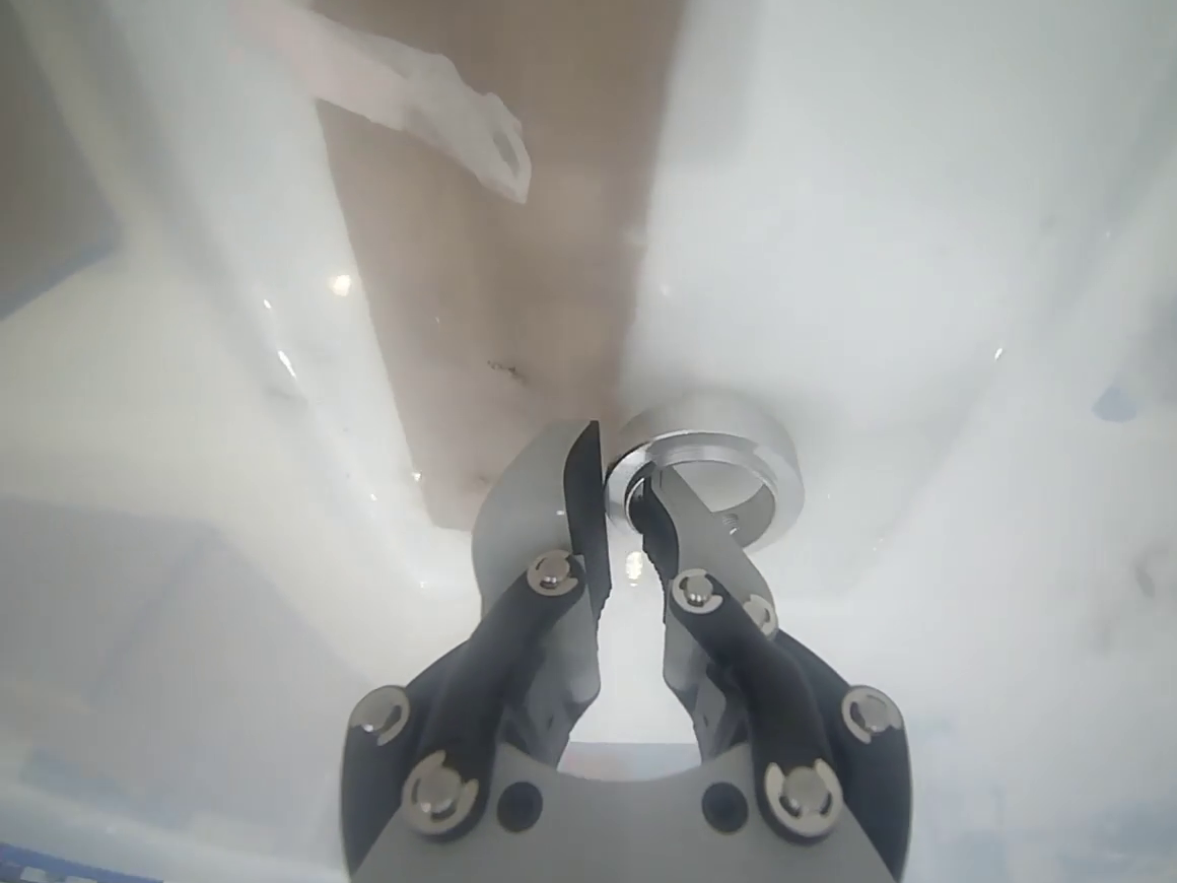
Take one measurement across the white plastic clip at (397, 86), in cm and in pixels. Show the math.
Real size ≈ 5.4 cm
Endpoints: (238, 4), (528, 155)
Size in the image = sqrt((528 - 238)^2 + (155 - 4)^2) = 327 px
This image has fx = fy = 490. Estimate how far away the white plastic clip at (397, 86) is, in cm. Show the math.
Distance = focal length * real size / size in the image = 490 * 5.4 / 327 = 8.1 cm
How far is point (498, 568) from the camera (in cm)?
9.8
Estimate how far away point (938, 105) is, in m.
0.077
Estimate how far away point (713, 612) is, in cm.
8.7
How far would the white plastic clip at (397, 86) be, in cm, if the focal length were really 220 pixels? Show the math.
Distance = focal length * real size / size in the image = 220 * 5.4 / 327 = 3.6 cm
